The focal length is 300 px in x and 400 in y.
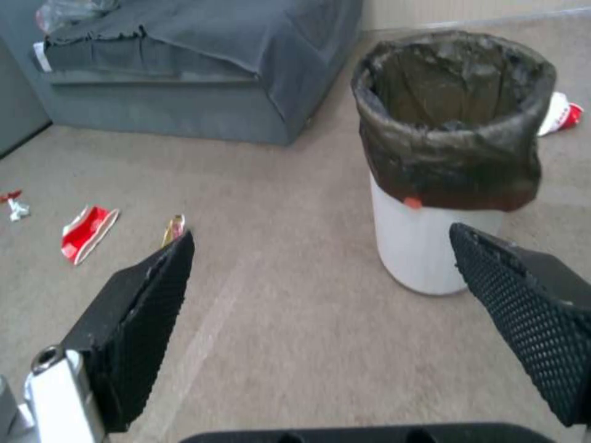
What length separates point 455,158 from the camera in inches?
14.25

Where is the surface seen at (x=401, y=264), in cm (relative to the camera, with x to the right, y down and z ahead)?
(18.7, 5.2, 53.1)

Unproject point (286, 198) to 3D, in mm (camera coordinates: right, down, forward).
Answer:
(-22, -53, 805)

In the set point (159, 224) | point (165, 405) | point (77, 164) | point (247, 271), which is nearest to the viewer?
point (165, 405)

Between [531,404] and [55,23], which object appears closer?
[531,404]

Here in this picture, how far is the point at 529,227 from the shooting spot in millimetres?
586

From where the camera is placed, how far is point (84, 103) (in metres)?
1.342

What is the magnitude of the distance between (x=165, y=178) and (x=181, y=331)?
0.508 m

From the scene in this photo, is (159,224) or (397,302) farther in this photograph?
(159,224)

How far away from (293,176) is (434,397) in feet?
1.801

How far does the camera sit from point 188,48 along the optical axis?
85.0 cm

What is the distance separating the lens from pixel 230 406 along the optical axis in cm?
48.8

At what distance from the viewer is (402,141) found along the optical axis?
383 millimetres

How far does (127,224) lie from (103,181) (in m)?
0.302

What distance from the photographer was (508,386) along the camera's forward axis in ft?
1.413

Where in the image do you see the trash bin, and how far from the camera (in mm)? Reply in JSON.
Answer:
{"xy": [425, 252], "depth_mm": 479}

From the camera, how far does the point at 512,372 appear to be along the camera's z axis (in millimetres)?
440

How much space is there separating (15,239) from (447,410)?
1.227 meters
